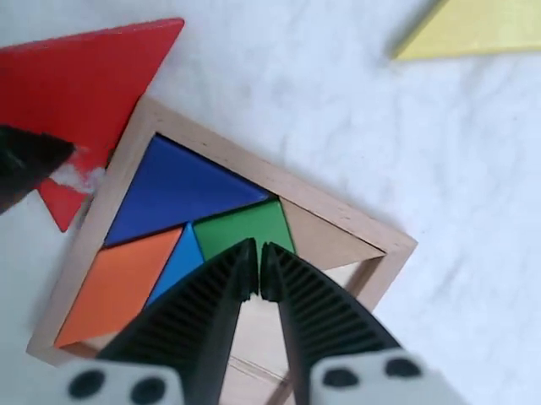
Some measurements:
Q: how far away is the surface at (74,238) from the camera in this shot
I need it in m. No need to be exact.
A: About 0.17 m.
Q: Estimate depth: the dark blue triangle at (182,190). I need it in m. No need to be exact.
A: It's roughly 0.16 m from the lens.
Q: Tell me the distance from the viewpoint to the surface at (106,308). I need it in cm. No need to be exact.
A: Around 17 cm.
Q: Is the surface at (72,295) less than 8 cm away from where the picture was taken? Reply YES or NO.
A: NO
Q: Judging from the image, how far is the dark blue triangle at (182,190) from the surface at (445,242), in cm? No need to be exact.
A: Roughly 12 cm in a straight line.
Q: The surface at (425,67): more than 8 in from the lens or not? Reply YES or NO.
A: NO
